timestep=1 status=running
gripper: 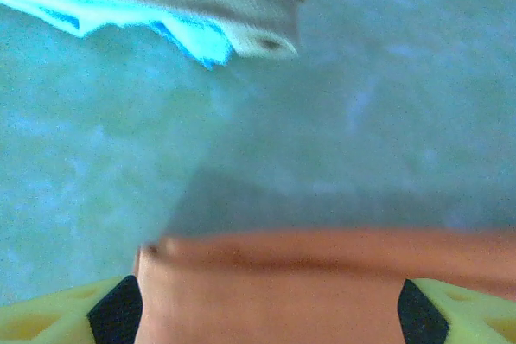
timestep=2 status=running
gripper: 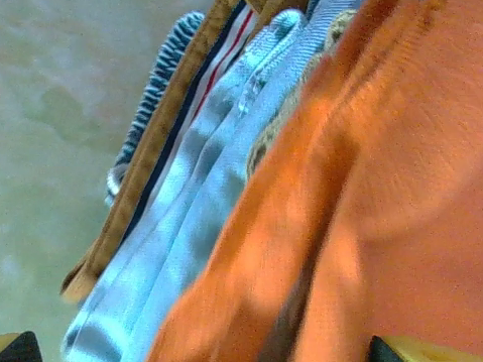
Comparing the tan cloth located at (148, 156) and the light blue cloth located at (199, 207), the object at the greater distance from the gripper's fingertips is the tan cloth.
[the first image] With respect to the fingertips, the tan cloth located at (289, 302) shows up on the right side of the frame.
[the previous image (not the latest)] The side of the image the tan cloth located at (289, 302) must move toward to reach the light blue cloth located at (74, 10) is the left.
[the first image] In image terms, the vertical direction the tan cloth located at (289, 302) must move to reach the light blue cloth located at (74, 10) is up.
